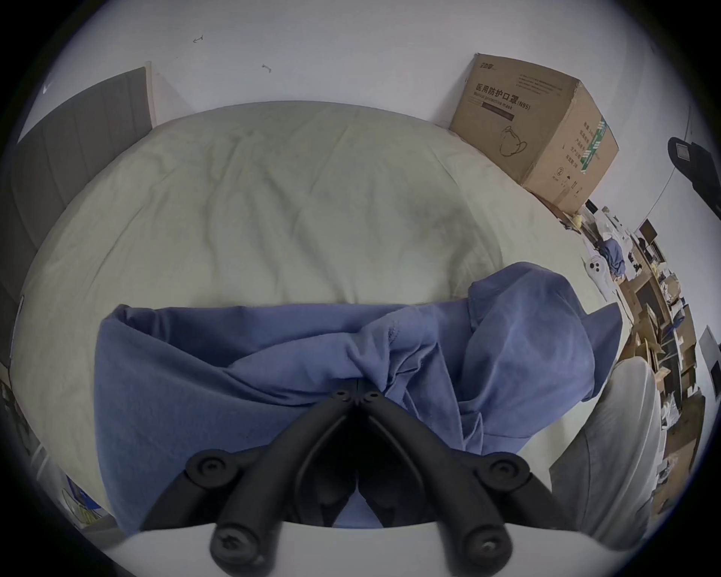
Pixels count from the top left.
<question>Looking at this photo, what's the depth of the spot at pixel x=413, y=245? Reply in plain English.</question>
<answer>The scene depth at the spot at pixel x=413, y=245 is 20.8 centimetres.</answer>
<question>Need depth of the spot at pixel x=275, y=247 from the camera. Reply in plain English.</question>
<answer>The camera sees the spot at pixel x=275, y=247 at a depth of 17.1 centimetres.</answer>
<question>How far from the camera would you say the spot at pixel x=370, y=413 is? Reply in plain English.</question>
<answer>The spot at pixel x=370, y=413 is at a depth of 7.5 centimetres.</answer>
